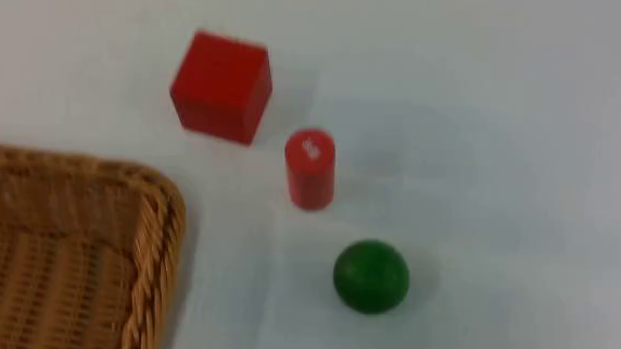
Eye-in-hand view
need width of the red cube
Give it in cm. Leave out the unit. 6.5
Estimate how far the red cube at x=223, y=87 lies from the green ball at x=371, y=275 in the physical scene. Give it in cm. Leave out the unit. 14.8
